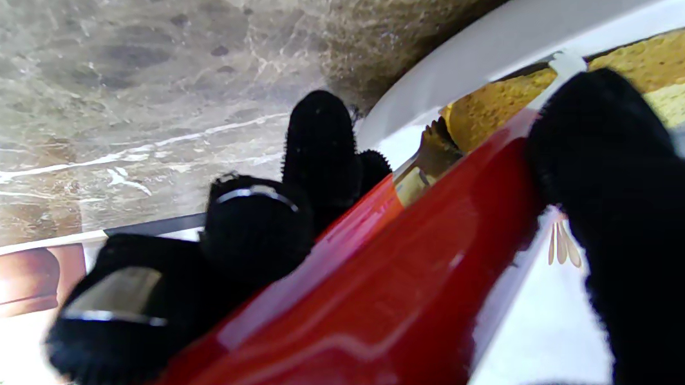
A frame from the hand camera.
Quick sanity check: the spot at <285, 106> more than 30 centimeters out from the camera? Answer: No
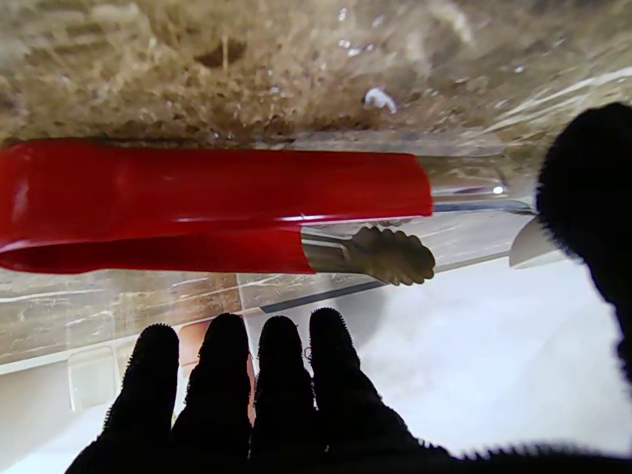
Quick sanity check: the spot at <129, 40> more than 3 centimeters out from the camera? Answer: Yes
